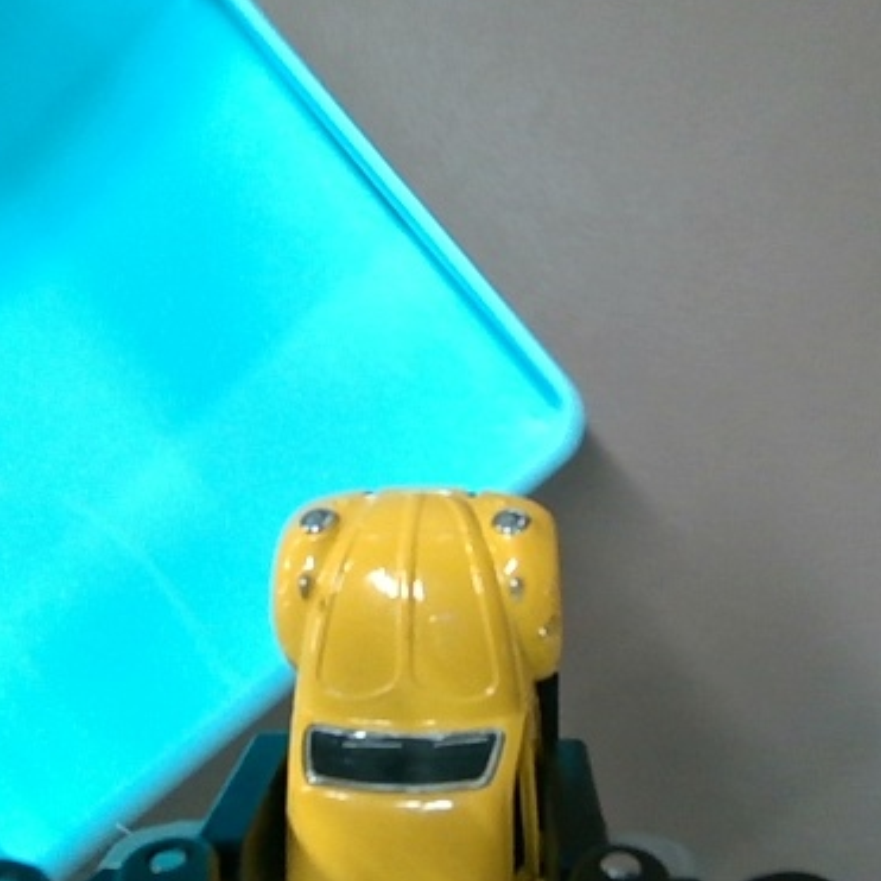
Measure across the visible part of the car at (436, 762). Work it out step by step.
Actual size ≈ 4.3 cm
Endpoints: (288, 762), (552, 762)
Apparent size = 552 - 288 = 264 px
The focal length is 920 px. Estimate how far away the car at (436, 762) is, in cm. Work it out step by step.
Depth = focal length * actual size / apparent size = 920 * 4.3 / 264 = 15.0 cm
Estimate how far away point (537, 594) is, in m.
0.149
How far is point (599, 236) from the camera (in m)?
0.336
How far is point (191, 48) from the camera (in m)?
0.349
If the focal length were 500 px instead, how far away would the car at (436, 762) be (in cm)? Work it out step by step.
Depth = focal length * actual size / apparent size = 500 * 4.3 / 264 = 8.1 cm
